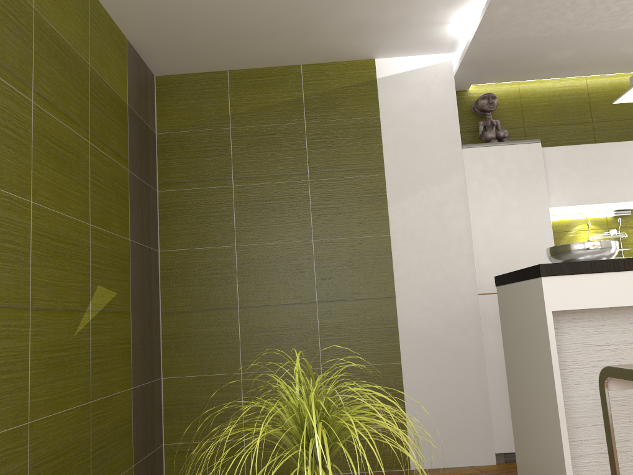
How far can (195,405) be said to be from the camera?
357 cm

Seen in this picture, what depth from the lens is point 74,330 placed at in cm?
244

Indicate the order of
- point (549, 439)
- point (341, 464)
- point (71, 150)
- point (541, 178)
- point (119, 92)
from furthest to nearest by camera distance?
point (541, 178) > point (341, 464) > point (119, 92) > point (71, 150) > point (549, 439)

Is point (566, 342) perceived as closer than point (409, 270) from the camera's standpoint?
Yes

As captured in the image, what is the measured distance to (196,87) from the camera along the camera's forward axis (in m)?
3.89

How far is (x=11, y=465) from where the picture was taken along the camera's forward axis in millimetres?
1916

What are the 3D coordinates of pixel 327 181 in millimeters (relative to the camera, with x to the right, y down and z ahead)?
(72, -379, 3753)

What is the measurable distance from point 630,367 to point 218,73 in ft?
10.3

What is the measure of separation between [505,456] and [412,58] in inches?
108

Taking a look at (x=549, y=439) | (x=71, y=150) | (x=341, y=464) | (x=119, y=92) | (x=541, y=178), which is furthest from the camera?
(x=541, y=178)

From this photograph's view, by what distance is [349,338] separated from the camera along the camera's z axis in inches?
141

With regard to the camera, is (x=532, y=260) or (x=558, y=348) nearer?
(x=558, y=348)

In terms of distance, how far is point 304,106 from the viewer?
3839mm

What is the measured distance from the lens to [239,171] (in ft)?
12.4

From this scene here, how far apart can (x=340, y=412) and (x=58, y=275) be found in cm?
154

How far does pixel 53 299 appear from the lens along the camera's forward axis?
2281mm

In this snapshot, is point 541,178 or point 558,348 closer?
point 558,348

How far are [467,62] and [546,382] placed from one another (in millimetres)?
2376

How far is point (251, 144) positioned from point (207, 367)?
1.53 meters

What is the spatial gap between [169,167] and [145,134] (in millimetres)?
298

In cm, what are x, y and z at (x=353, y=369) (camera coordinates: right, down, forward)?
(24, 85, 356)

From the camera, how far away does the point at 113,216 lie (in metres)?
2.99

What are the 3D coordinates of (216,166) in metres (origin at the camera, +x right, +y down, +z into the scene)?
(-0.69, -0.49, 3.80)
